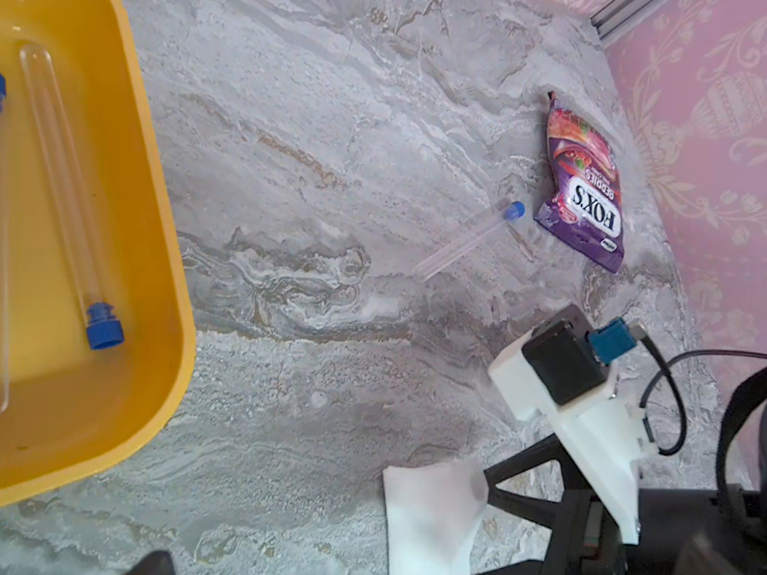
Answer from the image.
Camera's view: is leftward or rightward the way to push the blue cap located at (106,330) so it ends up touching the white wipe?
rightward
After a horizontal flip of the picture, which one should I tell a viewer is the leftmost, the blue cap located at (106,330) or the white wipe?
the white wipe
